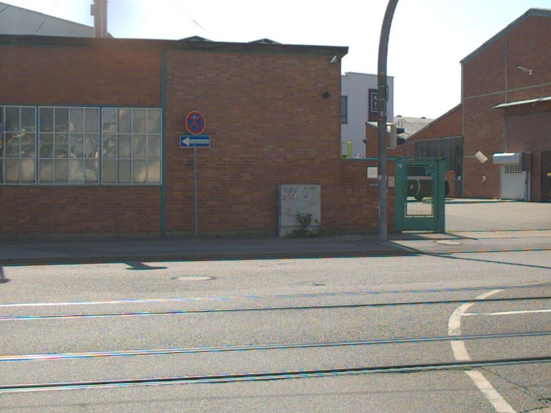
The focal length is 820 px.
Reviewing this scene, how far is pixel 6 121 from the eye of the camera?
21.1 m

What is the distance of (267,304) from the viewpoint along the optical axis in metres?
10.2

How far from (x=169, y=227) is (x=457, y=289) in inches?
469

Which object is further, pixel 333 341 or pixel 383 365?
pixel 333 341

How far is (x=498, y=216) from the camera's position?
29303mm

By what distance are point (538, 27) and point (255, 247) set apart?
24663 millimetres

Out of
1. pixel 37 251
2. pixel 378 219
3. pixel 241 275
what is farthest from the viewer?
pixel 378 219

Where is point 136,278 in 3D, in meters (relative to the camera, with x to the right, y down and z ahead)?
(-2.35, 1.16, 13.84)

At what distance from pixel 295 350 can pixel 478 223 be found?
20452 mm

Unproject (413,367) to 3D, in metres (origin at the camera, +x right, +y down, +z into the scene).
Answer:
(1.16, 1.29, 6.96)

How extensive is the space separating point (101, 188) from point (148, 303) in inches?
459

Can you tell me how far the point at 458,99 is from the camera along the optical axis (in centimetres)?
4543

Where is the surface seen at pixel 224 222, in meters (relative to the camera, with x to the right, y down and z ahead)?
(-1.41, 0.42, 22.41)

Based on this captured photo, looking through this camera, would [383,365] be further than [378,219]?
No

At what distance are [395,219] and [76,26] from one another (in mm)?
19625

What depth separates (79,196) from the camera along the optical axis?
21.5 m

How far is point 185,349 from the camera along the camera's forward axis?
7565 millimetres

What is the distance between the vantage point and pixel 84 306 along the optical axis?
10209 millimetres

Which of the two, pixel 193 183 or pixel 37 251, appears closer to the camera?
pixel 37 251

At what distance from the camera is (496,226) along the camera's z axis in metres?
25.9

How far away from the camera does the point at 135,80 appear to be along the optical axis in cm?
2176

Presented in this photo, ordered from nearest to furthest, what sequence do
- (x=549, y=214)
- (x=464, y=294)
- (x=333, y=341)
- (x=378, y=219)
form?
1. (x=333, y=341)
2. (x=464, y=294)
3. (x=378, y=219)
4. (x=549, y=214)

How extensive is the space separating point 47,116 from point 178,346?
49.2 ft
